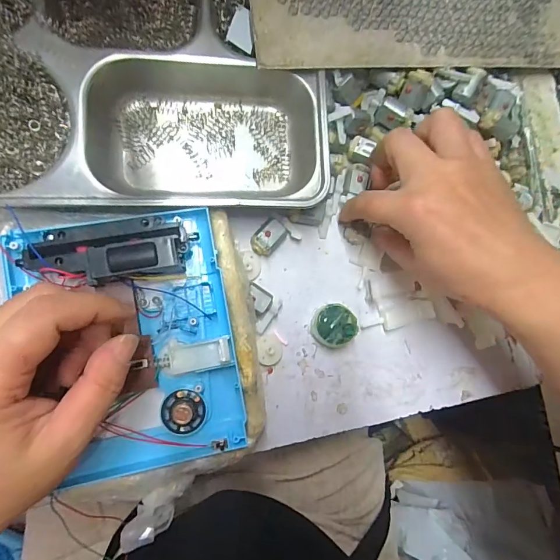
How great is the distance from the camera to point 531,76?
342 mm

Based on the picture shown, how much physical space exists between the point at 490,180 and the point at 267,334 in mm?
186

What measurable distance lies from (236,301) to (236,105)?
0.526 feet

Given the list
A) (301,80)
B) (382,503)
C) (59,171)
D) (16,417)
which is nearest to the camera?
(16,417)

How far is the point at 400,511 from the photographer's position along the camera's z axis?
45.9cm

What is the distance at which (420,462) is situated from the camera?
60.0cm

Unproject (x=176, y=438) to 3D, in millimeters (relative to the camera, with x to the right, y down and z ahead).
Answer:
(-69, 105, 253)

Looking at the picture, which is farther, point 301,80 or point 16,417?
point 301,80

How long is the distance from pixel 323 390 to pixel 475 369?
134 millimetres

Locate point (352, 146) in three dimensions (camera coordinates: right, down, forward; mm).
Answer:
(59, -109, 311)

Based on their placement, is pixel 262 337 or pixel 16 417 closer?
pixel 16 417

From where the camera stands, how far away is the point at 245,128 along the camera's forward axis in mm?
305

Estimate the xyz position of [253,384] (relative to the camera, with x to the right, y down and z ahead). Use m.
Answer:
(-0.018, 0.070, 0.258)

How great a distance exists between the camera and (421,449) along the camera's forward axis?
0.618 metres

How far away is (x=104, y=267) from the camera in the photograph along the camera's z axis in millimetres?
224

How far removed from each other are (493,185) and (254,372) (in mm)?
192

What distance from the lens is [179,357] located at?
253 millimetres

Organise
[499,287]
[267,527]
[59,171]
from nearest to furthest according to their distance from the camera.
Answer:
[499,287], [59,171], [267,527]

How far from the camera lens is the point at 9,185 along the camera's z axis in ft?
0.821

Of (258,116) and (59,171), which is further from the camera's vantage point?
(258,116)

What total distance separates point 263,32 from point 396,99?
0.376 ft

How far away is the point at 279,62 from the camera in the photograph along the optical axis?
0.892 ft

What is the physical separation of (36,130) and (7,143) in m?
0.019
